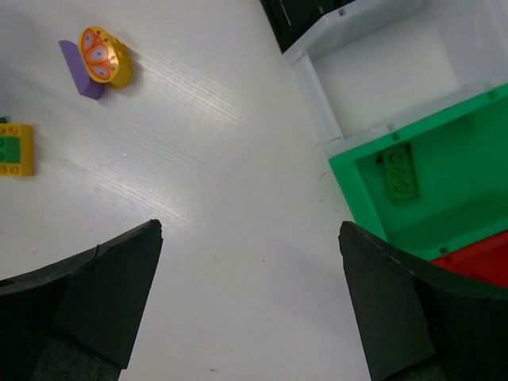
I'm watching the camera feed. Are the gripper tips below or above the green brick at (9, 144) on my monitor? Below.
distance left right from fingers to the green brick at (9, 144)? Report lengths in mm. 287 mm left.
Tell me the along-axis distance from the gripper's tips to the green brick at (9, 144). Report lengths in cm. ~18.5 cm.
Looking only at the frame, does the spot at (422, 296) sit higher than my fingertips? No.
